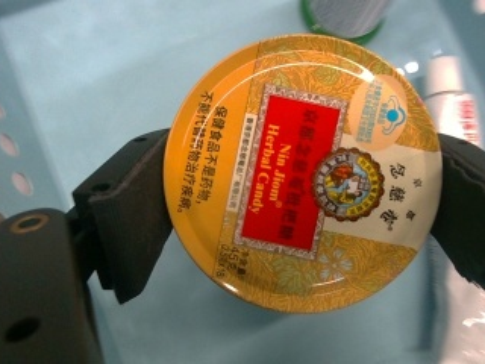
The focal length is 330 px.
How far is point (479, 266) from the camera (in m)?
0.069
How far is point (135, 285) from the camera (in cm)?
6.9
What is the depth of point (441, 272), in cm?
12.8
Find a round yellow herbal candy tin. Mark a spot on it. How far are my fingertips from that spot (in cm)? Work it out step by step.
Where the fingertips would meet: pixel (288, 167), depth ≈ 10.8 cm
Round yellow herbal candy tin: pixel (303, 158), depth ≈ 7.4 cm
Ahead = object depth − fingertip depth = 7.4 − 10.8 = -3.4 cm
Right of the fingertips ≈ 0.2 cm
Down from the fingertips ≈ -0.1 cm
Straight-line distance = √(ahead² + right² + down²) = √((-3.4)² + 0.2² + (-0.1)²) = 3.4 cm
